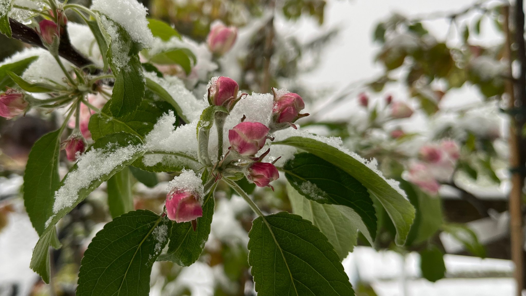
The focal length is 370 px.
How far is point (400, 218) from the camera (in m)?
0.13
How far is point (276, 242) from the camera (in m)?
0.13
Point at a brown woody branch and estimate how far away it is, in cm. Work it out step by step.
Pixel: (36, 41)
Edge pixels: (9, 23), (92, 63)
Size in pixels = sqrt((92 - 9)^2 + (63 - 23)^2) = 92 px
Real size: about 3.7 cm
Depth = focal length * real size / size in pixels = 370 * 3.7 / 92 = 14.9 cm
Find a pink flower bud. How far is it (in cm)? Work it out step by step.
Pixel: (247, 137)
Edge pixels: (230, 143), (270, 130)
Size in pixels = sqrt((270 - 230)^2 + (143 - 130)^2) = 42 px
Real size: about 1.3 cm
Depth = focal length * real size / size in pixels = 370 * 1.3 / 42 = 11.5 cm
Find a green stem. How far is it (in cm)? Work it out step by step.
Pixel: (244, 196)
Edge pixels: (226, 178), (263, 216)
Size in pixels = sqrt((263 - 226)^2 + (216 - 178)^2) = 53 px
Real size: about 1.9 cm
Depth = focal length * real size / size in pixels = 370 * 1.9 / 53 = 13.3 cm
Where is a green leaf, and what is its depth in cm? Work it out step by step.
Pixel: (366, 179)
Edge pixels: (295, 136), (412, 220)
Size in pixels = sqrt((412 - 295)^2 + (220 - 136)^2) = 144 px
Real size: about 4.8 cm
Depth = focal length * real size / size in pixels = 370 * 4.8 / 144 = 12.3 cm
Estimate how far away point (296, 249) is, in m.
0.12
